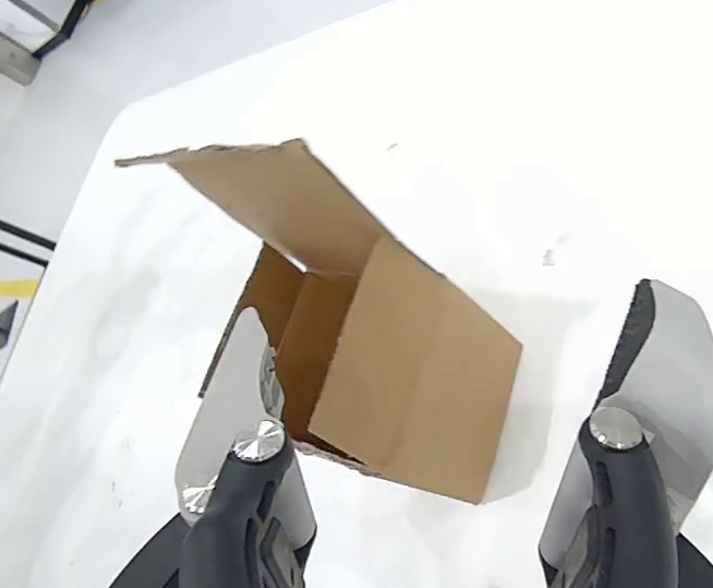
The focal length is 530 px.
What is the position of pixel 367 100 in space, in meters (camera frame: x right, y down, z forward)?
(0.003, -0.147, 0.414)

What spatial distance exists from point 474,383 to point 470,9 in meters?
0.288

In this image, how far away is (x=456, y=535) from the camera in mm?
242

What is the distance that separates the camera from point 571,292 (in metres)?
0.244

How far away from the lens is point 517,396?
24.5 centimetres

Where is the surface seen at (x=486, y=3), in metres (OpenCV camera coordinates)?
(0.086, -0.204, 0.362)

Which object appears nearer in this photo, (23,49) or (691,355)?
(691,355)

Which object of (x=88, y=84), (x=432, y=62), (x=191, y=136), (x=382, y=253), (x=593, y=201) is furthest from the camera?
(x=88, y=84)

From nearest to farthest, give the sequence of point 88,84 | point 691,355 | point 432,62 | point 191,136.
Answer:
point 691,355 < point 432,62 < point 191,136 < point 88,84

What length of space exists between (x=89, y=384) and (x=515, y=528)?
0.459 meters

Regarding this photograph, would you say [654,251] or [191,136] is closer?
[654,251]

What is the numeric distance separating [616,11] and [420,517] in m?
0.303

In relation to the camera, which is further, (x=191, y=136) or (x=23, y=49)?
(x=23, y=49)

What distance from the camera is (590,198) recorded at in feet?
0.835

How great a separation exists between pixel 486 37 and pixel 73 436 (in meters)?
0.501

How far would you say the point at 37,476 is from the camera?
1.816 ft

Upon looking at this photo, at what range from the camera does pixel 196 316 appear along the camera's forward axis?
46.2cm

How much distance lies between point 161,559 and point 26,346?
2.340 feet

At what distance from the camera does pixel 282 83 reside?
51.1 centimetres

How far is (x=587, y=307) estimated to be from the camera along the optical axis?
0.775 feet

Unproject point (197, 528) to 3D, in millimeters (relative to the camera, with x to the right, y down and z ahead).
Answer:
(-24, 34, 79)

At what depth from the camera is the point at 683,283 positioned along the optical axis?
209mm
